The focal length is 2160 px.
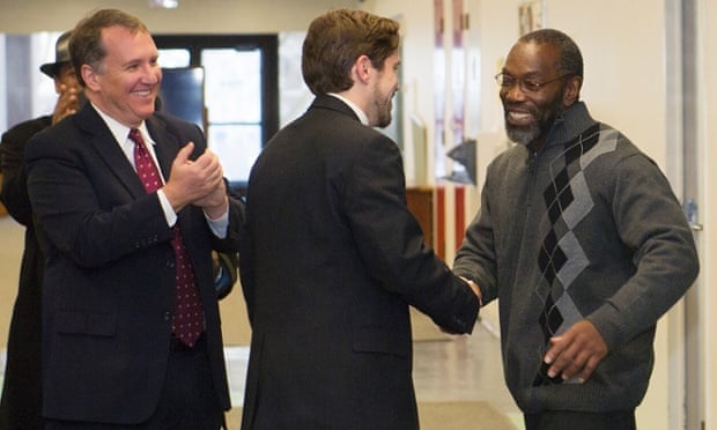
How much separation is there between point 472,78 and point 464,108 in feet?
2.33

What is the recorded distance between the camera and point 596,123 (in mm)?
4845

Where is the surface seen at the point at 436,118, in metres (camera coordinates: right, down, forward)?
(0.63, -0.78, 17.54)

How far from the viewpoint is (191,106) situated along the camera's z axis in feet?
37.7

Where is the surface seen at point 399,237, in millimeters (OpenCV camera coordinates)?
(84, 46, 4444)

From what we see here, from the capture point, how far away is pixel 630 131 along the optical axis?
8.49 metres

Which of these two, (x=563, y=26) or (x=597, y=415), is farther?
(x=563, y=26)

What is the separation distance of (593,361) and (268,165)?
0.84m

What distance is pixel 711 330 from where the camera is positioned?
7348mm

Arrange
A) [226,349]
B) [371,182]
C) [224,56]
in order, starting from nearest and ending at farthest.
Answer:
1. [371,182]
2. [226,349]
3. [224,56]

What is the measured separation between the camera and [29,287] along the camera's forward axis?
6.49 meters

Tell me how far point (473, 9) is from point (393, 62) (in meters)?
9.93

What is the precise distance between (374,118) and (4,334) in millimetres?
9496

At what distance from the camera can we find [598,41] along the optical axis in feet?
30.5

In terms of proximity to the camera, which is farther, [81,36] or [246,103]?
[246,103]

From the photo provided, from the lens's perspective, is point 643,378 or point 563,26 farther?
point 563,26

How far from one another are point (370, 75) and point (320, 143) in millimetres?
207

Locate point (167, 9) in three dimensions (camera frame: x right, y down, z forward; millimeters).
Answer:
(-2357, -2527, 26653)

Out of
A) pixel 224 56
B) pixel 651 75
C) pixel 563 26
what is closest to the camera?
pixel 651 75

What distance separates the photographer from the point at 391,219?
4.43m

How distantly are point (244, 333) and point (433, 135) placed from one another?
4.21 m

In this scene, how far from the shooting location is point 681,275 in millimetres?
4375

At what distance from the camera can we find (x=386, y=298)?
15.0 ft
